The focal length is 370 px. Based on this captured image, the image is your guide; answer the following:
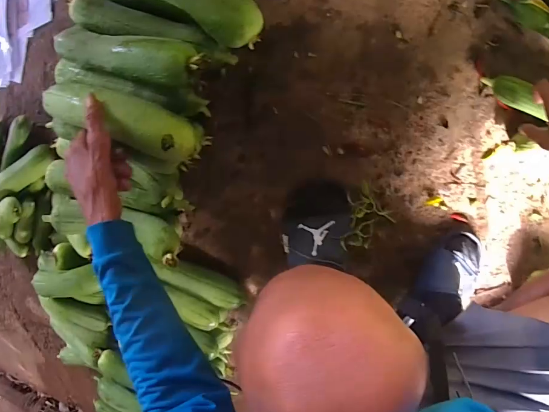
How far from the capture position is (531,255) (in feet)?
2.010

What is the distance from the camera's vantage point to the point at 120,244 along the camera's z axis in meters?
0.389

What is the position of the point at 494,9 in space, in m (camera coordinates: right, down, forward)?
(0.316, -0.318, 0.444)

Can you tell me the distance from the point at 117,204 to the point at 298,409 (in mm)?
318

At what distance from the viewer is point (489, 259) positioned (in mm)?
625

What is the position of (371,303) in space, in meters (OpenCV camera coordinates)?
(0.050, 0.052, 0.189)

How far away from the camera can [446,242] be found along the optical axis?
1.927ft

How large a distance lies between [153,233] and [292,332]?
0.410 meters

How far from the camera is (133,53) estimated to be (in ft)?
1.232

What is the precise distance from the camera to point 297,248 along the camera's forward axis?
59.0 cm

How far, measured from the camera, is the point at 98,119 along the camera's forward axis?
0.385 meters

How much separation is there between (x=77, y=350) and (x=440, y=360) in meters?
0.751

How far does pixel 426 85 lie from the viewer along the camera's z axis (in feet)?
1.692

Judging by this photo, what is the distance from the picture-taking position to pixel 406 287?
2.148 feet

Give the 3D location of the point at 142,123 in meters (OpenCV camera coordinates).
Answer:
(-0.156, -0.092, 0.403)
